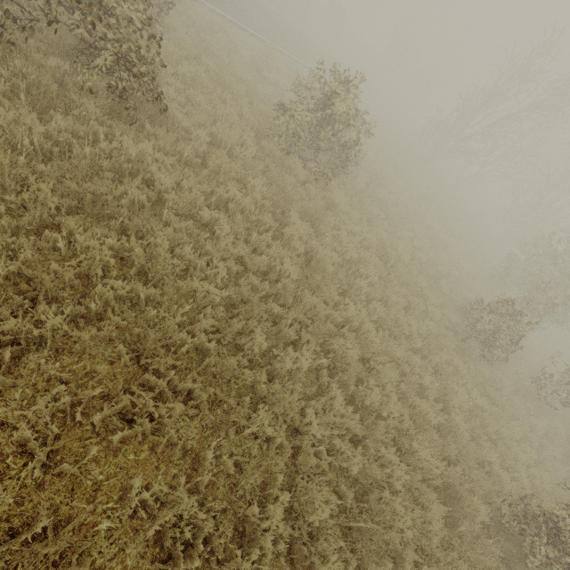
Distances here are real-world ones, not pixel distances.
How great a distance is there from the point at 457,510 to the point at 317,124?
9963mm

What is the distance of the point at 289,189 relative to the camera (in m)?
7.52

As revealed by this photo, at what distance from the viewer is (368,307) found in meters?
7.39

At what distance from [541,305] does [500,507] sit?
9.31 metres

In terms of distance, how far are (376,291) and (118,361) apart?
5.91 meters

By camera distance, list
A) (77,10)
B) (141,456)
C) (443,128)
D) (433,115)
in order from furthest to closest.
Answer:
(433,115) → (443,128) → (77,10) → (141,456)

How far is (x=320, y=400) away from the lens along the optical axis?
501cm

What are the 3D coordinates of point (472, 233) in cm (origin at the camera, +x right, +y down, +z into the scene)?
(1399, -382, 2127)

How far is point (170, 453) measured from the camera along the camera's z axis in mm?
3469

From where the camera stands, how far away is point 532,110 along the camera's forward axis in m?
20.5

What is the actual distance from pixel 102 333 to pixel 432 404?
7.08m

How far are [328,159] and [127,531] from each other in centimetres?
1084

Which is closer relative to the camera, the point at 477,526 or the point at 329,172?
the point at 477,526

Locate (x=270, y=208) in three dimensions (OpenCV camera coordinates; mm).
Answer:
(-355, -1842, 6895)

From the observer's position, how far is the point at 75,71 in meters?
5.67

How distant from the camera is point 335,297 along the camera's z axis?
21.8ft

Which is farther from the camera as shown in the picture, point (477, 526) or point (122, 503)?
point (477, 526)

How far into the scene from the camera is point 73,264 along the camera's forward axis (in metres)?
3.60

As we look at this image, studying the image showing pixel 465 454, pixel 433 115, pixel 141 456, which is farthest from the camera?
pixel 433 115

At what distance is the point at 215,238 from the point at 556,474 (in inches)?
478

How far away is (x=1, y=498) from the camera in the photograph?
256 centimetres

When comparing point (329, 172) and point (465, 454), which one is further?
point (329, 172)
